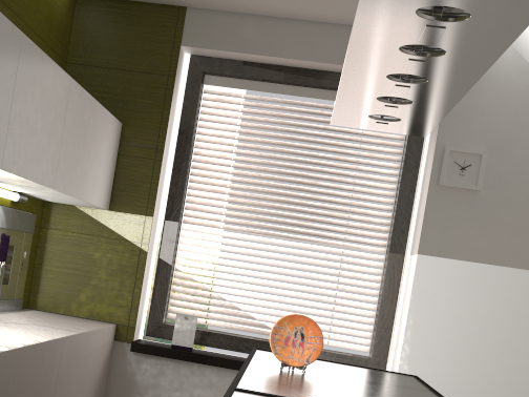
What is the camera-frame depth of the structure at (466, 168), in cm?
420.3
